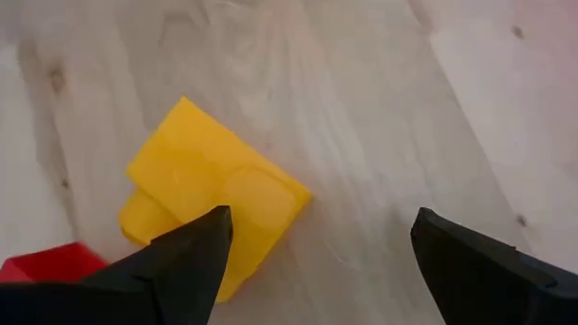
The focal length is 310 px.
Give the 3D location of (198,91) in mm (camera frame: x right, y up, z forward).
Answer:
(-37, 29, 128)

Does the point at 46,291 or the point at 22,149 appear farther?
the point at 22,149

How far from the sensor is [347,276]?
0.380 feet

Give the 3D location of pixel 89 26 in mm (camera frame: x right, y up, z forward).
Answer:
(-86, 59, 135)

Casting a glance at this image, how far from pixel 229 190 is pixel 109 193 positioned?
5.7cm

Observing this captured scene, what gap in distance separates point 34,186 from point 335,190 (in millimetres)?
125

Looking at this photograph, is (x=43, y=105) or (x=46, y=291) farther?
(x=43, y=105)

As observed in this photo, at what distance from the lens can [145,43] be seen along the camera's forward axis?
0.132m

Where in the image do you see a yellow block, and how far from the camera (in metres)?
(211, 170), 0.107 metres

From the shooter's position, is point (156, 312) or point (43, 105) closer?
point (156, 312)

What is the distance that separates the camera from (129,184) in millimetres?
126

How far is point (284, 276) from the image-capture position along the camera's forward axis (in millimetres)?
118

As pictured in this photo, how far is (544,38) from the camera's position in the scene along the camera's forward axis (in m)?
0.119

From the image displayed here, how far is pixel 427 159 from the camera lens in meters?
0.118

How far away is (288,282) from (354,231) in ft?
0.106

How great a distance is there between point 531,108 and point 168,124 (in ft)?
0.454

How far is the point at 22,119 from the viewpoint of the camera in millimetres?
133

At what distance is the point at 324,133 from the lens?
4.80 inches
